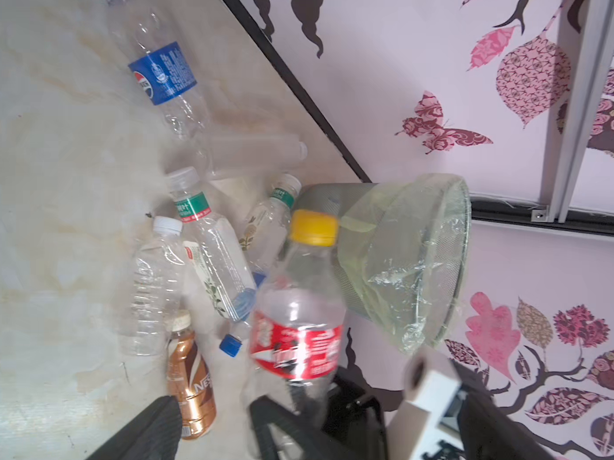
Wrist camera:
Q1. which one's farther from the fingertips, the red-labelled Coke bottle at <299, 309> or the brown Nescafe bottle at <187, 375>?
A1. the brown Nescafe bottle

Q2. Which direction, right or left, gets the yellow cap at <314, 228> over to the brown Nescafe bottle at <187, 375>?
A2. left

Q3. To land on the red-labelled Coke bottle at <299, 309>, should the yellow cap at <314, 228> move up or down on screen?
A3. down

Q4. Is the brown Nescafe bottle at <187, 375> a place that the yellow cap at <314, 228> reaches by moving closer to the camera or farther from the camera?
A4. farther

